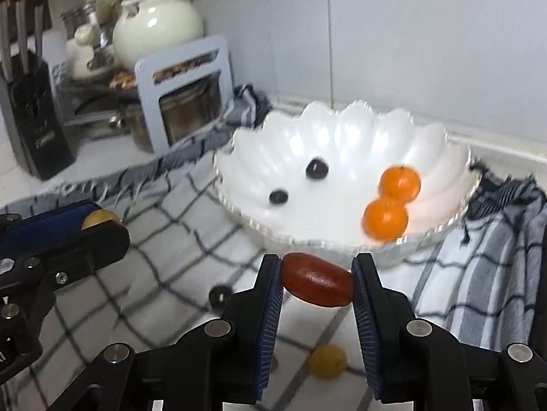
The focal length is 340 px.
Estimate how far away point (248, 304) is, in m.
0.09
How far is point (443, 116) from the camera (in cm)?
44.6
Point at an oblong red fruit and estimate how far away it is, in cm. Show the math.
Position in the image: (319, 278)
Edges: (307, 303), (325, 260)
Apparent span = sqrt((325 - 307)^2 + (303 - 260)^2) = 47 px
Physical span: about 1.6 cm
Depth = focal length * physical span / apparent span = 340 * 1.6 / 47 = 11.6 cm
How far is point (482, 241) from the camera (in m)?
0.31
